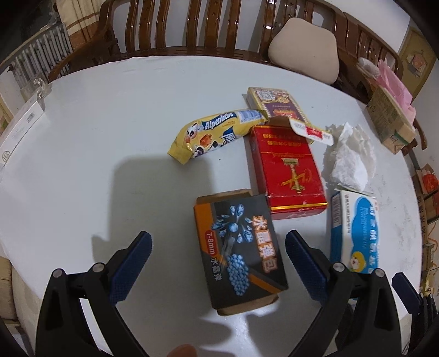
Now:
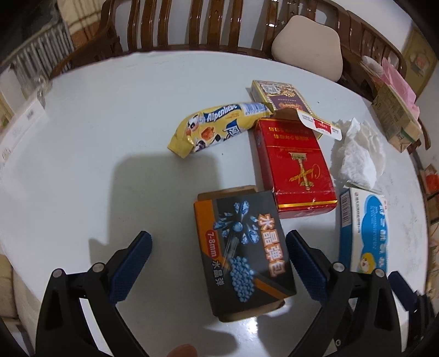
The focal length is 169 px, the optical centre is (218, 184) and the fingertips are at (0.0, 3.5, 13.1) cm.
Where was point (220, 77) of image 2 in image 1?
[217, 84]
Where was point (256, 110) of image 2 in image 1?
[251, 118]
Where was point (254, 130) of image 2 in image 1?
[250, 136]
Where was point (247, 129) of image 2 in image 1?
[243, 135]
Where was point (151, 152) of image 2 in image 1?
[151, 155]
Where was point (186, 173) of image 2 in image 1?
[185, 177]
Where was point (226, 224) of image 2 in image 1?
[223, 224]
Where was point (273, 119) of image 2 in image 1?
[267, 126]
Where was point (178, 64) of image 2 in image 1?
[176, 70]
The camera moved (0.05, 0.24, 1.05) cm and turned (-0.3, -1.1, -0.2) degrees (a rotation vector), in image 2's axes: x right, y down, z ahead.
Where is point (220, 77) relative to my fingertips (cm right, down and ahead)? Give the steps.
In image 1: (217, 84)
Lens distortion: too large to triangulate
Depth ≈ 20.8 cm
Right of the camera ≈ 0.3 cm
Down from the camera ≈ -15.5 cm
Offset = (right, down, depth) - fingertips = (0.3, -15.5, 20.8) - (0.0, 3.5, 13.1) = (0.3, -19.0, 7.7) cm
Between the fingers? no
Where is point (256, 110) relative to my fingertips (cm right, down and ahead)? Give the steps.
In image 1: (251, 118)
Lens distortion: small
With the camera's turn undone = (251, 118) rotated by (0.3, 1.1, 0.2) degrees = (255, 117)
Parallax in y = 117 - 110 = 7 px, too small to triangulate
Depth ≈ 14.4 cm
Right of the camera ≈ 3.6 cm
Down from the camera ≈ -6.9 cm
Offset = (right, down, depth) - fingertips = (3.6, -6.9, 14.4) - (0.0, 3.5, 13.1) = (3.6, -10.4, 1.3) cm
Between the fingers? no
